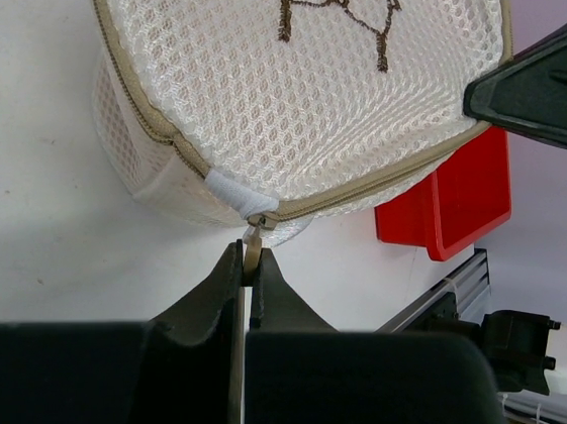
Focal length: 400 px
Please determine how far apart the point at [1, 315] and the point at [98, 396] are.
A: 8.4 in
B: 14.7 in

A

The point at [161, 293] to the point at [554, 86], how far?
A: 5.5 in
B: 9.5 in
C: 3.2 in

B

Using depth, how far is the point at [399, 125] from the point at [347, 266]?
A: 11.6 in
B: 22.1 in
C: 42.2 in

A

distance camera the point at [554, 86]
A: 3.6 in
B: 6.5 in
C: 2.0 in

B

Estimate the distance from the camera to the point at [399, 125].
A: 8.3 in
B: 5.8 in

B

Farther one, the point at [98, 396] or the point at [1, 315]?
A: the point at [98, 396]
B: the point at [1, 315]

B

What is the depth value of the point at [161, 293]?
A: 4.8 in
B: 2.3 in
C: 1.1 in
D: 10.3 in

D

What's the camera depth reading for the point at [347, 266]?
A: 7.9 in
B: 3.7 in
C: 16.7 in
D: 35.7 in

C

